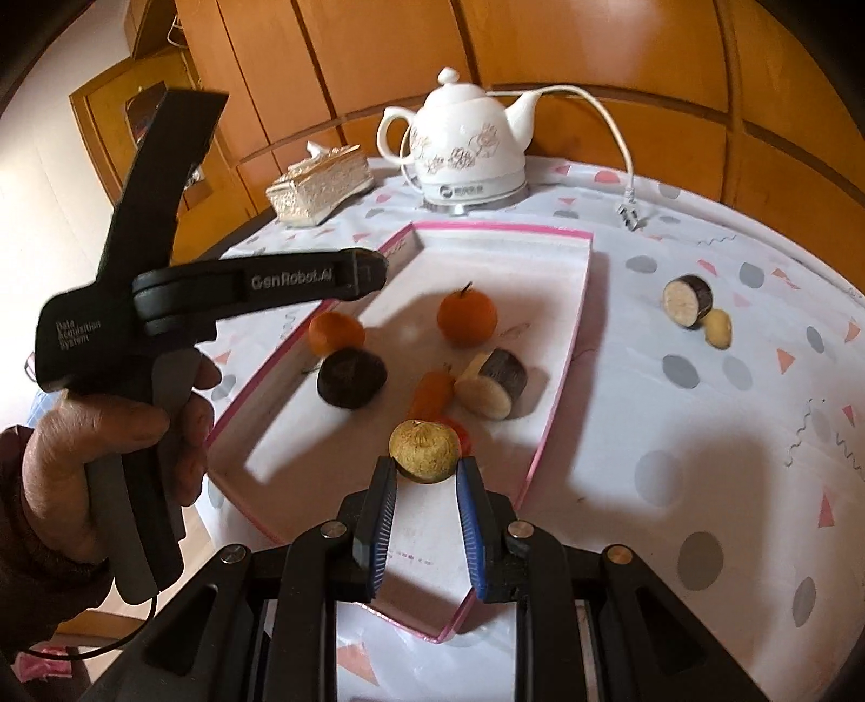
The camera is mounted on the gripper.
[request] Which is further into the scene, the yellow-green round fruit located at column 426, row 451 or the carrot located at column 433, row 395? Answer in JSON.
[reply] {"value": "carrot"}
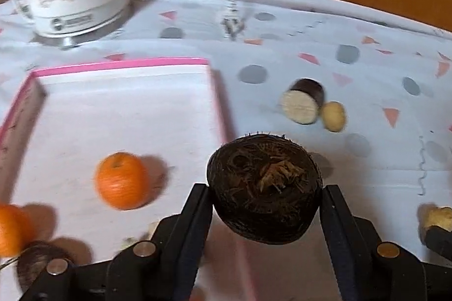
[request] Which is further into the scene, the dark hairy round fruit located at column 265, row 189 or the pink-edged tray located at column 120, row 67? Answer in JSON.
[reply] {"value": "pink-edged tray"}
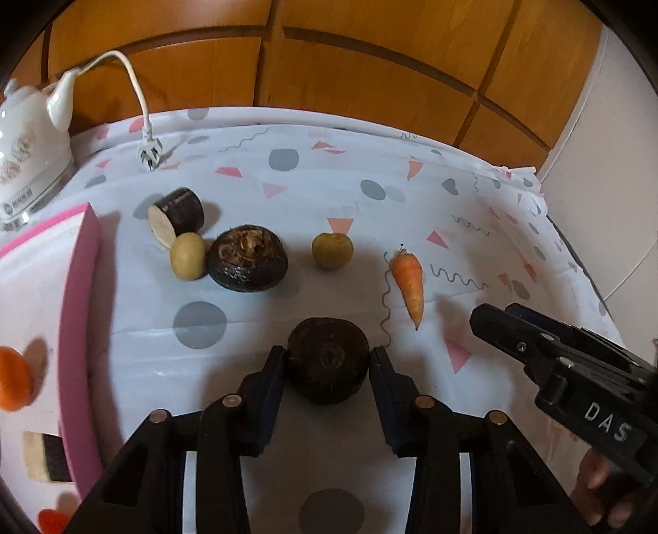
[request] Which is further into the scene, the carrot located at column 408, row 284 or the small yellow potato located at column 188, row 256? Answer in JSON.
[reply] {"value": "carrot"}
